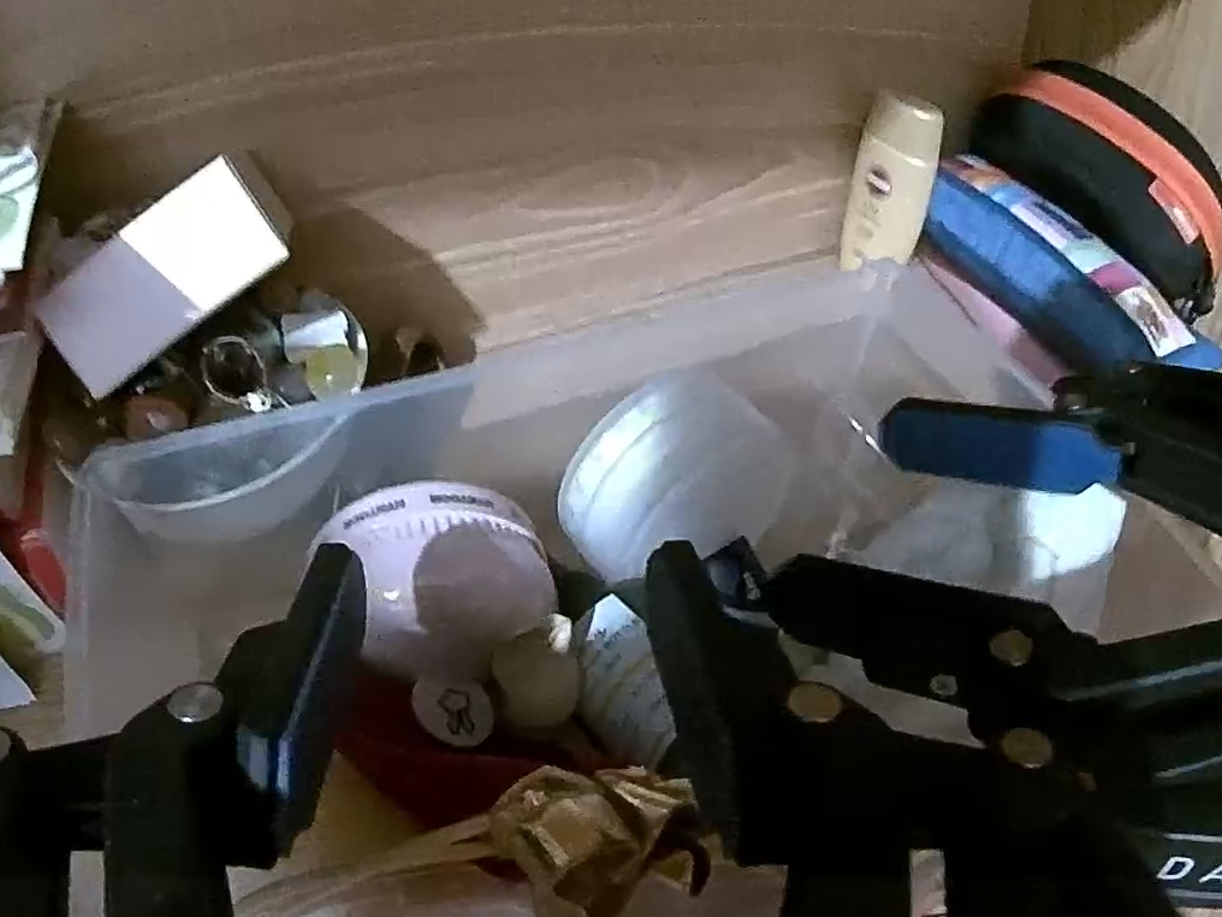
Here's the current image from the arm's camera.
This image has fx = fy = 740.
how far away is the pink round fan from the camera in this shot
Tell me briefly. Estimated at 6.2 inches.
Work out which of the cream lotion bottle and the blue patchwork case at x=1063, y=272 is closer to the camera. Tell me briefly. The blue patchwork case is closer.
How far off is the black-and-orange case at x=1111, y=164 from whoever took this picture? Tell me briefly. I'd estimate 10.0 inches.
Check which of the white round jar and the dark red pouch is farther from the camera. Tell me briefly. The white round jar is further.
